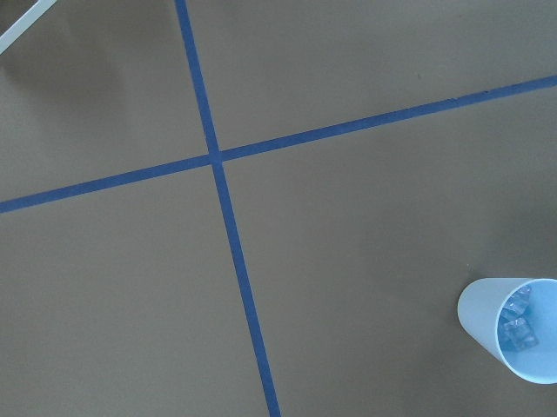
How far apart are the surface at (49, 284) and the blue cup at pixel (513, 334) in real space, point to point?

The Euclidean distance from the surface at (49, 284) to the blue cup at pixel (513, 334) measures 420 mm.

What is the distance between the camera and the blue cup at pixel (513, 334)?

Along the camera's viewing axis, the blue cup at pixel (513, 334) is 356 mm out.

How far away from the viewer does the surface at (289, 230) sit?

Judging by eye, the surface at (289, 230) is 378 mm from the camera.

What depth does the camera see the surface at (49, 284) at?

In camera coordinates, the surface at (49, 284) has a depth of 369 mm.

So how far away from us is the surface at (37, 187) in this picture?

The surface at (37, 187) has a depth from the camera of 371 mm.

How far are the surface at (58, 376) and the surface at (143, 207) from each other?

The surface at (58, 376) and the surface at (143, 207) are 172 mm apart.

